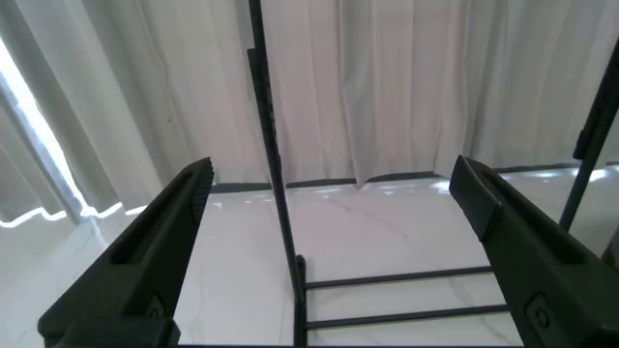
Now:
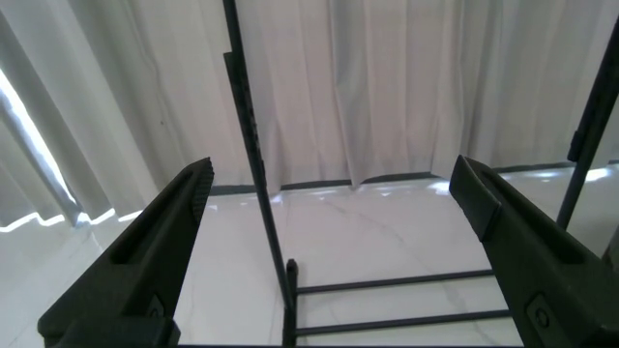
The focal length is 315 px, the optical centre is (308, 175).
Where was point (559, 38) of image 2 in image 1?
[560, 42]
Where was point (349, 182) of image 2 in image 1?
[354, 180]
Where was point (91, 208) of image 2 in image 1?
[98, 201]
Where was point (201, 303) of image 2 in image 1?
[211, 297]
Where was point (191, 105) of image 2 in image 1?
[198, 103]
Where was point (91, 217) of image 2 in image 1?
[98, 210]
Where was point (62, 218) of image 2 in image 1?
[65, 215]
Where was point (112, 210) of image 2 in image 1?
[120, 203]
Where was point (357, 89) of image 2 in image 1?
[363, 89]
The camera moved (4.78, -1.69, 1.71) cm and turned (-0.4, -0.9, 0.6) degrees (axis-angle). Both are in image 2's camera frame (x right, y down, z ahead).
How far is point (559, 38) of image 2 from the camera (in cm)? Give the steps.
Same point in image 1: (560, 42)
Lens distortion: small
Without the rotation = (560, 42) rotated by (0.4, 0.9, -0.6) degrees = (568, 35)
Disparity in x = 568 - 559 = 9 px, too small to triangulate
Estimated depth ≈ 115.7 cm
